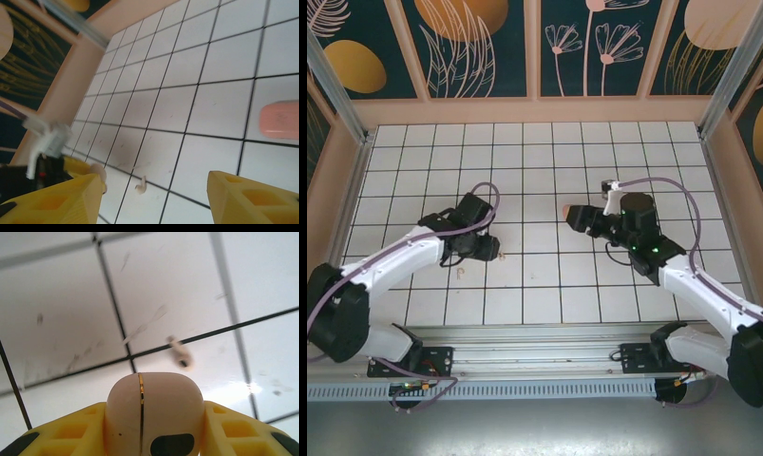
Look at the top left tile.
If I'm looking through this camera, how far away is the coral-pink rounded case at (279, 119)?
That's 216 mm.
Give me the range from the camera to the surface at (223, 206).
Its depth is about 73 mm.
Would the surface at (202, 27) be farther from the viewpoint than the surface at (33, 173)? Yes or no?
Yes
